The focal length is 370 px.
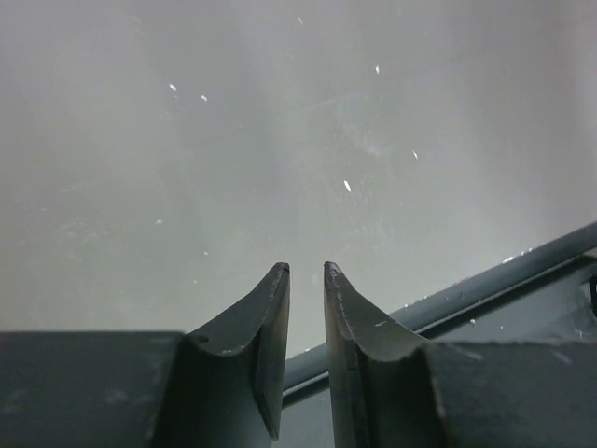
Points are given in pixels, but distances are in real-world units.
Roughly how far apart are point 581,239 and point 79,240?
44.1 centimetres

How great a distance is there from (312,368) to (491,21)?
321 mm

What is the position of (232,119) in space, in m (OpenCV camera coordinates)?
(-0.050, -0.074, 0.259)

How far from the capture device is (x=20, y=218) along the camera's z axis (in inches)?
9.46

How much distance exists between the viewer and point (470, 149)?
0.304 metres

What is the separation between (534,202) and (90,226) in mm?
367

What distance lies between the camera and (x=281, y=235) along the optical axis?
0.282 m

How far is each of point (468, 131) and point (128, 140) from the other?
26.3cm

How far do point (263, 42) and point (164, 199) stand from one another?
0.130 meters

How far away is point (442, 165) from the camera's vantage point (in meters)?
0.301

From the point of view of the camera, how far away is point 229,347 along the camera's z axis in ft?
0.227

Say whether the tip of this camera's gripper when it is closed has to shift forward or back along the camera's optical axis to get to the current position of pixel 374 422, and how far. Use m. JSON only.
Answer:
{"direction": "back", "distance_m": 0.095}

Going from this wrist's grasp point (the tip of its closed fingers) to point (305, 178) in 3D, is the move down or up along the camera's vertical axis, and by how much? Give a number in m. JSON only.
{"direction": "up", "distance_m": 0.054}

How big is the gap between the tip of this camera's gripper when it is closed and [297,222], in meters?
0.135

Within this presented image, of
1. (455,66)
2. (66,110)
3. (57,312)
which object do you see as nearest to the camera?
(66,110)

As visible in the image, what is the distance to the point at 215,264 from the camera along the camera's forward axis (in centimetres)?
27.5

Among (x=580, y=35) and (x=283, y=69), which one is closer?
(x=283, y=69)

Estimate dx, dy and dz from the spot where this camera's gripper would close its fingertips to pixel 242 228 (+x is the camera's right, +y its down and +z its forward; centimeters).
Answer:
(-4.6, -1.6, 12.5)

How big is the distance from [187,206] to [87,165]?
70 mm

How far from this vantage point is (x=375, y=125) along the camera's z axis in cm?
28.2

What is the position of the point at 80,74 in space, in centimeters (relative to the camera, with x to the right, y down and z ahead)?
(-14.4, -9.7, 23.3)

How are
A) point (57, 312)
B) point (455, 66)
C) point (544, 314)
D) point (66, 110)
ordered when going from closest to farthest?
point (66, 110) → point (57, 312) → point (455, 66) → point (544, 314)

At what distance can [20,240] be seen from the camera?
0.243m

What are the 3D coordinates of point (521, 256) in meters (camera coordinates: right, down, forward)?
(0.205, 0.030, 0.338)

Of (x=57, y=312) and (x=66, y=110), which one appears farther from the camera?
(x=57, y=312)

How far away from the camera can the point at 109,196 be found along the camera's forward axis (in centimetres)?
25.0

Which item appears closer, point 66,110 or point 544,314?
point 66,110
